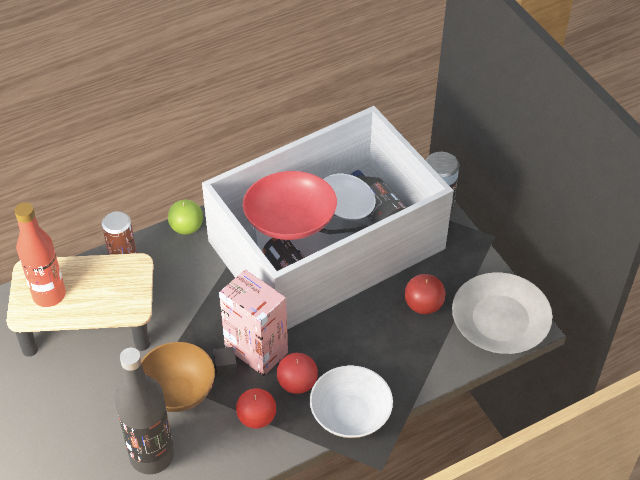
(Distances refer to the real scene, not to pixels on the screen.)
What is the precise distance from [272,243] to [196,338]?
0.23 m

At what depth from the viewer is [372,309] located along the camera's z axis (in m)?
2.16

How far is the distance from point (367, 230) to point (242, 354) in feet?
1.03

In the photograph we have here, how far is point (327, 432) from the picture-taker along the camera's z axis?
6.545 ft

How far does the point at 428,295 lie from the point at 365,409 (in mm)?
242

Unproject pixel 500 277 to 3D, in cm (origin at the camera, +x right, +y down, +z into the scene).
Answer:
(34.0, 7.1, 218.4)

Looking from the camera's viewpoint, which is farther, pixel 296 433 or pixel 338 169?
pixel 338 169

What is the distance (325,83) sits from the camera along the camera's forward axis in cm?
362.0

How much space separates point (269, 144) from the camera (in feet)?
11.33

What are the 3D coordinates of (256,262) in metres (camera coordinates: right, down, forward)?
(-0.112, 0.040, 2.043)

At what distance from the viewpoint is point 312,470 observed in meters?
2.77

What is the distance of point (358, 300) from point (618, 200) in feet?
1.67

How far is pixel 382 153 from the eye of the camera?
7.513ft

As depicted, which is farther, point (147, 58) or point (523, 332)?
point (147, 58)

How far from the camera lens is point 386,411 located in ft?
6.54

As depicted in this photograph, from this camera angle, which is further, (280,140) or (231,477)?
(280,140)

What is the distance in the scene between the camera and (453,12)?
225.6 cm
